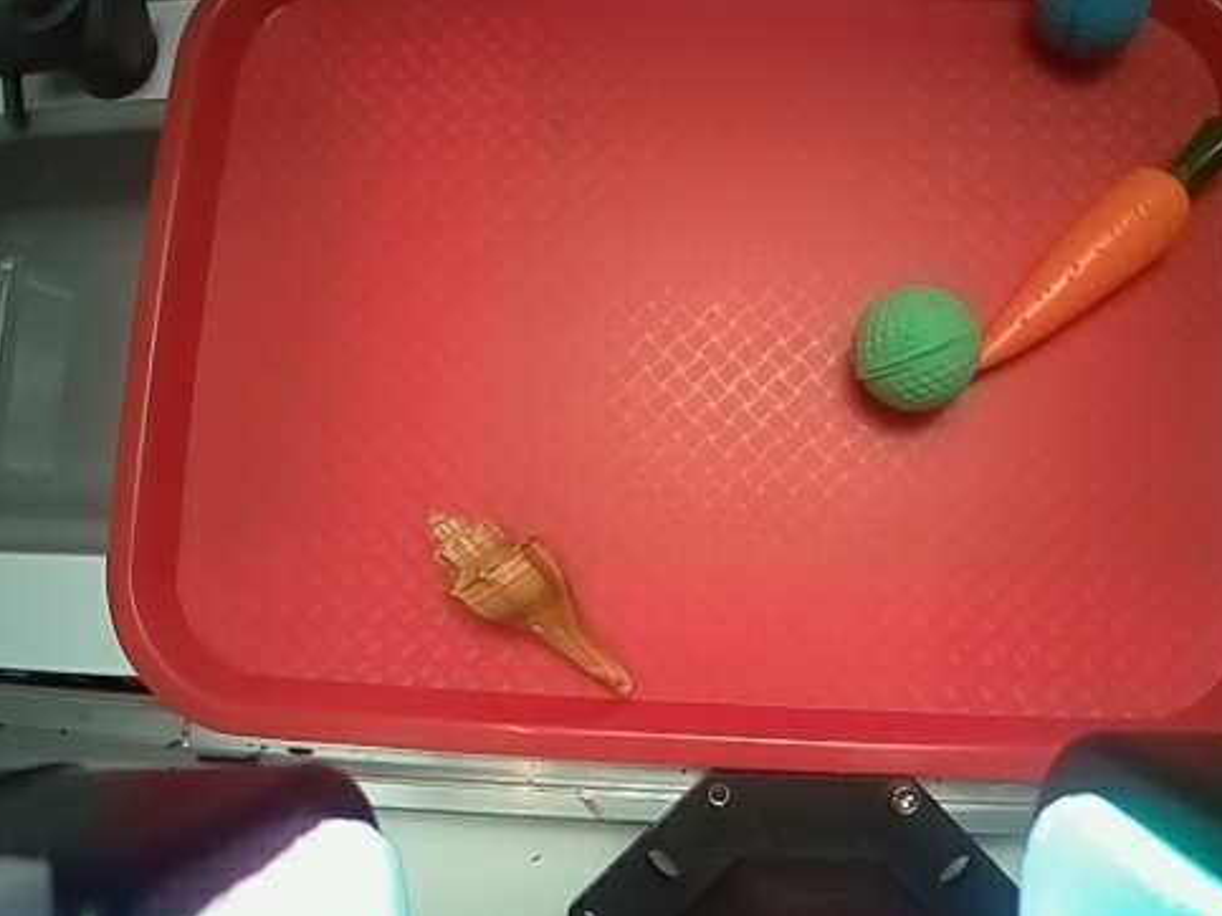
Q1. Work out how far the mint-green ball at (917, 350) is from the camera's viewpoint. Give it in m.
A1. 0.273 m.

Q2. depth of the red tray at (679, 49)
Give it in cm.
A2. 31.1 cm.

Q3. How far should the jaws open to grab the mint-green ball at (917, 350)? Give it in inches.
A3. 1.6 in.

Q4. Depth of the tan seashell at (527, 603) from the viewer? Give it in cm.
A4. 28.1 cm.

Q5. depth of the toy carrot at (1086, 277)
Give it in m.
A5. 0.283 m.

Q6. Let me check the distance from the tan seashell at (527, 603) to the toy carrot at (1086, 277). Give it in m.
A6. 0.222 m.

